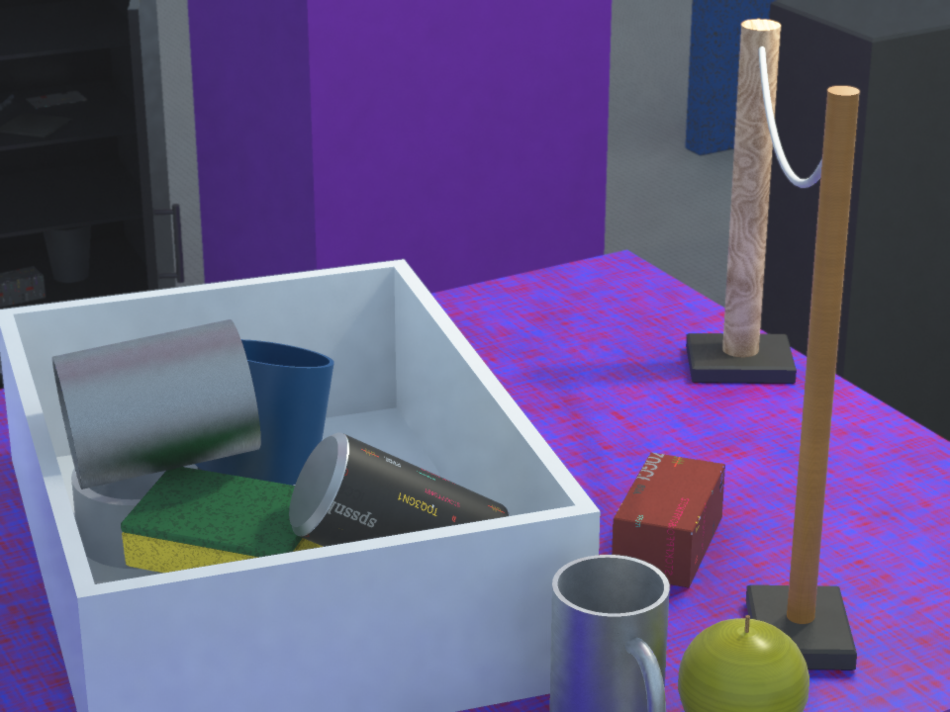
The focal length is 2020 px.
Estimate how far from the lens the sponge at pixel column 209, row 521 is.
about 121cm
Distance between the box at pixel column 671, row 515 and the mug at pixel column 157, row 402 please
about 34cm
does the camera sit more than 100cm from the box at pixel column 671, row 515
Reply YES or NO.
YES
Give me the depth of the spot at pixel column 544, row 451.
about 123cm
